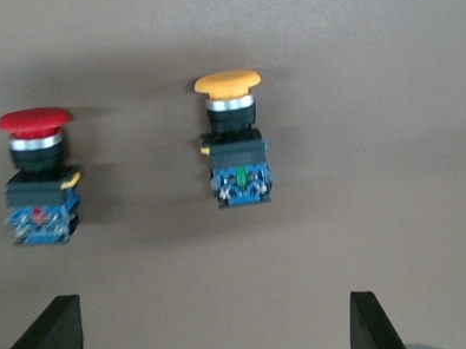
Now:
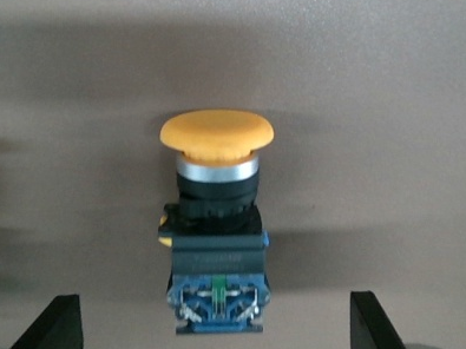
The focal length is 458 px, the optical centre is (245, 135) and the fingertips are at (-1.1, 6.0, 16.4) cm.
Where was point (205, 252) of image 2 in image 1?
[230, 153]
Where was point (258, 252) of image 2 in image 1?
[261, 150]
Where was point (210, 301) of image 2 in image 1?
[236, 184]
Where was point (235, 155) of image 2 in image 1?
[239, 91]
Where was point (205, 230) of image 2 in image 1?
[228, 140]
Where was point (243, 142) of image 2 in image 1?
[243, 83]
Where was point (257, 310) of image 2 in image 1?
[266, 189]
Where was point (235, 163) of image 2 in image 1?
[239, 97]
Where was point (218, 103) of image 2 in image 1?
[226, 67]
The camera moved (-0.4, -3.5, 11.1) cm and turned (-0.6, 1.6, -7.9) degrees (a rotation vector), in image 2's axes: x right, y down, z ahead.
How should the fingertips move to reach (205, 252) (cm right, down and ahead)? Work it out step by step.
In image 1: (230, 153)
Lens distortion: small
Without the rotation = (230, 153) rotated by (0.6, -1.6, 7.9) degrees = (215, 145)
Disparity in y = 145 − 252 = -107 px
Pixels from centre = 145 − 135 = 10 px
Depth = (focal length × move down − pixels from centre × move ahead) ÷ disparity = (458 × (-3.5) − 10 × 11.1) ÷ (-107) = (-1603 − 111) ÷ (-107) = -1714 ÷ (-107) = 16.0 cm
Right of the camera = (x − centre x) × depth ÷ focal length = (205 − 245) × 16.0 ÷ 458 = -1.4 cm
Down from the camera = (y − centre y) × depth ÷ focal length = (252 − 135) × 16.0 ÷ 458 = 4.1 cm
Offset = (right, down, depth) − fingertips = (-1.4, 4.1, 16.0) − (-1.1, 6.0, 16.4) = (-0.3, -1.9, -0.4) cm
Between the fingers? no
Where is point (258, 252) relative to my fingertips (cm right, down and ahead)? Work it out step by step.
In image 1: (261, 150)
Lens distortion: small
Without the rotation = (261, 150) rotated by (0.6, -1.6, 7.9) degrees = (246, 146)
Disparity in y = 146 − 252 = -106 px
Pixels from centre = 146 − 135 = 11 px
Depth = (focal length × move down − pixels from centre × move ahead) ÷ disparity = (458 × (-3.5) − 11 × 11.1) ÷ (-106) = (-1603 − 122.1) ÷ (-106) = -1725.1 ÷ (-106) = 16.3 cm
Right of the camera = (x − centre x) × depth ÷ focal length = (258 − 245) × 16.3 ÷ 458 = 0.5 cm
Down from the camera = (y − centre y) × depth ÷ focal length = (252 − 135) × 16.3 ÷ 458 = 4.2 cm
Offset = (right, down, depth) − fingertips = (0.5, 4.2, 16.3) − (-1.1, 6.0, 16.4) = (1.6, -1.8, -0.1) cm
Between the fingers? maybe
